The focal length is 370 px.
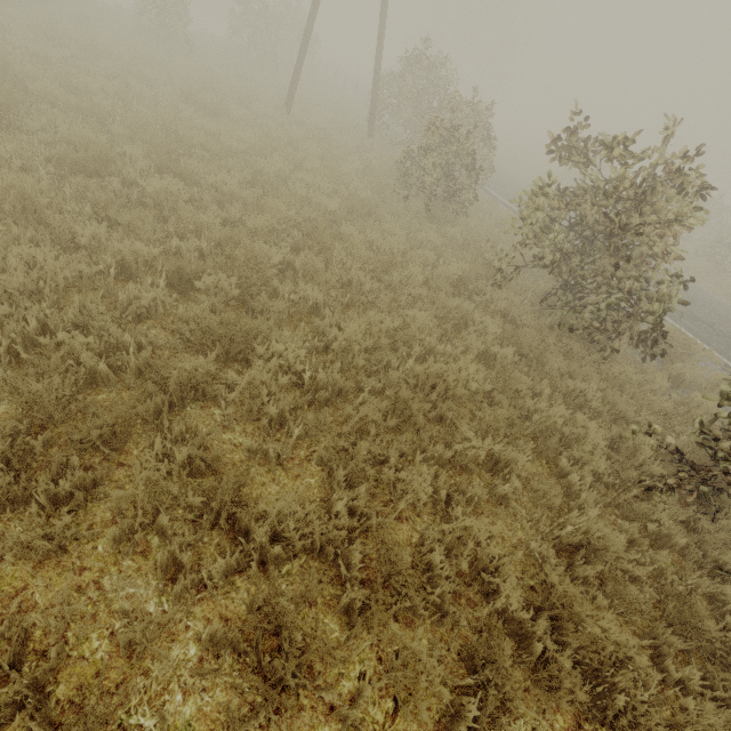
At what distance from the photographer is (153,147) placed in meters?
6.98

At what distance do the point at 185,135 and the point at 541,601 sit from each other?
1041cm

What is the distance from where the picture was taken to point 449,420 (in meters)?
4.23

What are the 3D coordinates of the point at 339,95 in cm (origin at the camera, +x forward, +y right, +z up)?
(2205, -155, 1629)

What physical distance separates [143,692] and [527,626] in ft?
8.93

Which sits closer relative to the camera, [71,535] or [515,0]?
[71,535]

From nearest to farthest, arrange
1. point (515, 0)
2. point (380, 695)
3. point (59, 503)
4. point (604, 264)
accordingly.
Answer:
1. point (380, 695)
2. point (59, 503)
3. point (604, 264)
4. point (515, 0)

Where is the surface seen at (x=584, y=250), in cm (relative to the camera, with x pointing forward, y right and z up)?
(651, 389, 204)

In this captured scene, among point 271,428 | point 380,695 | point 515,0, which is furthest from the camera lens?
point 515,0

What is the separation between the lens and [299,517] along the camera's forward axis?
290cm

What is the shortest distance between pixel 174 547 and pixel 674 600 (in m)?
4.54

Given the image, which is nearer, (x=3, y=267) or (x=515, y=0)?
(x=3, y=267)

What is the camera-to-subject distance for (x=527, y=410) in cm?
518

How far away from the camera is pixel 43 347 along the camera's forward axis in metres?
3.65

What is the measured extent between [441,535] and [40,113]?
991cm

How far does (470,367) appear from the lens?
462 centimetres

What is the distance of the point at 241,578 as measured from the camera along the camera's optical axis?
9.02ft

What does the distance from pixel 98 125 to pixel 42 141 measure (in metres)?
1.00

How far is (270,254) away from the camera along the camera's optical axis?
17.8 ft

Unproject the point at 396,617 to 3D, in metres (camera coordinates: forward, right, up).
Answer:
(2.89, 0.25, -1.99)

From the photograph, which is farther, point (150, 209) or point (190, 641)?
point (150, 209)

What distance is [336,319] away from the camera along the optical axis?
5027 millimetres
